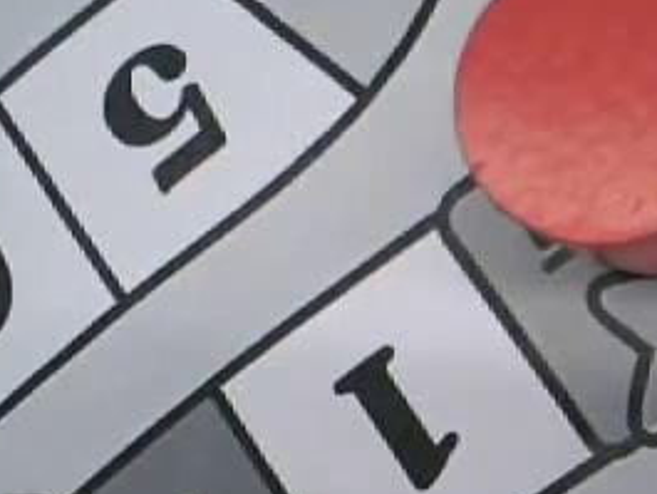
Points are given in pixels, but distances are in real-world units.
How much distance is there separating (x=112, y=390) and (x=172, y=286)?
21 mm

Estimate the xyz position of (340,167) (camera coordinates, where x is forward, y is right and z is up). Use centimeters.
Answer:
(20.1, 0.2, 1.3)

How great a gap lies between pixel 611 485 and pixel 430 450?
2.9 centimetres

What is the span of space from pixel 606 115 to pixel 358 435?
8.2cm

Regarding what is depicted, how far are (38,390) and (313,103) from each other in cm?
6.9

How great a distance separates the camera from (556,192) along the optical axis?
0.13 m

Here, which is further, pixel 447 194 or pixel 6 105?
pixel 6 105

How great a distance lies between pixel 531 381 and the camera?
0.19 m

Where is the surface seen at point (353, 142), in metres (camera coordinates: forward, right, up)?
(0.200, 0.004, 0.017)

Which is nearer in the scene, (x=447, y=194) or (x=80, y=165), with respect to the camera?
(x=447, y=194)

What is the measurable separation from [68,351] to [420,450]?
6.5 cm

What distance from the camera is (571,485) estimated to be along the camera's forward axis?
183 mm

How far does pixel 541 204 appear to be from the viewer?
133mm

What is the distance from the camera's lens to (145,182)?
21.3 cm

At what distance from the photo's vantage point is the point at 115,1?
21.8 cm

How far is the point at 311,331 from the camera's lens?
0.656ft

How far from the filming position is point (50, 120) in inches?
8.68

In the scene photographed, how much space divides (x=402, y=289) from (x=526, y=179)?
6.4 cm

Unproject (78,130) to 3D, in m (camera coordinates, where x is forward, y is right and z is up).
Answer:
(0.218, -0.043, 0.020)

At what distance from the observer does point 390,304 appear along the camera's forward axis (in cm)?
19.6
